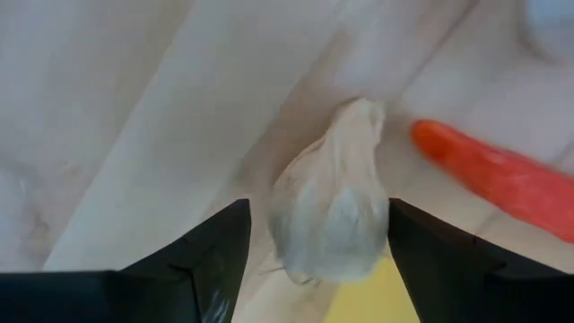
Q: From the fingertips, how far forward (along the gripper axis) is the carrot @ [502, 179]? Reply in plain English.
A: Along the tool axis, the carrot @ [502, 179] sits beyond the tool tip by 5mm.
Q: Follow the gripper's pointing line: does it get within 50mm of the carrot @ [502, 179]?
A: no
